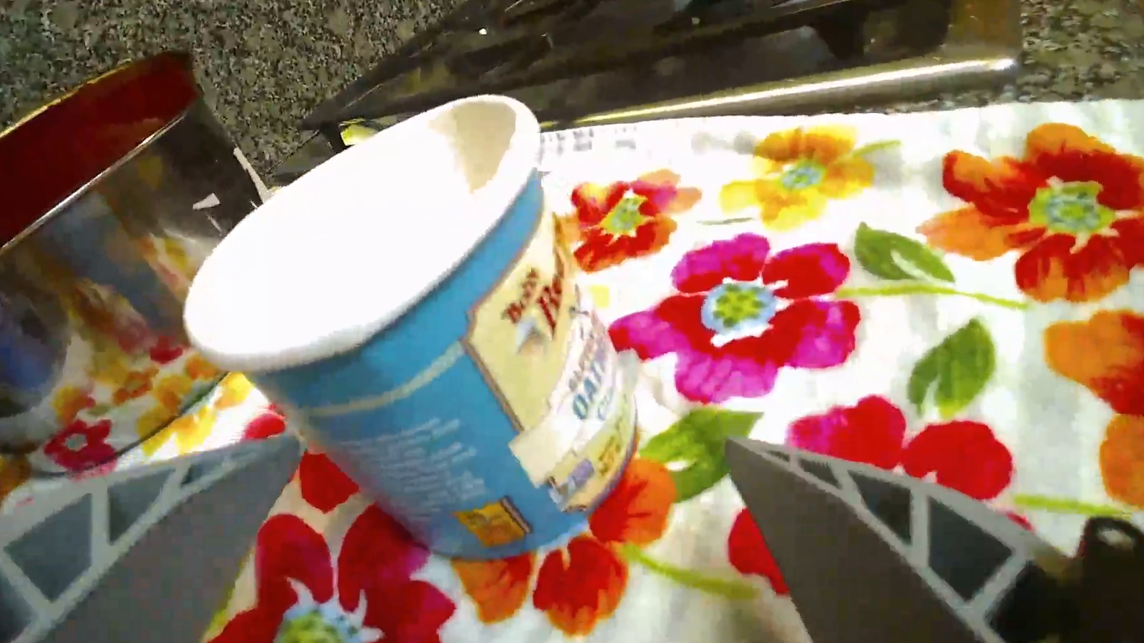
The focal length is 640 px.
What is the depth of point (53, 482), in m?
0.266
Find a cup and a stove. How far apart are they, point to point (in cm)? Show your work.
Cup: pixel (401, 296), depth ≈ 9.9 cm
Stove: pixel (841, 18), depth ≈ 25.9 cm
Gap in the image plane ≈ 19.4 cm
Depth gap = 25.9 − 9.9 = 16.0 cm
Total distance = √(gap in the image plane² + depth gap²) = √(19.4² + 16.0²) = 25.1 cm
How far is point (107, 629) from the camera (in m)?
0.065
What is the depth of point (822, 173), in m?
0.210
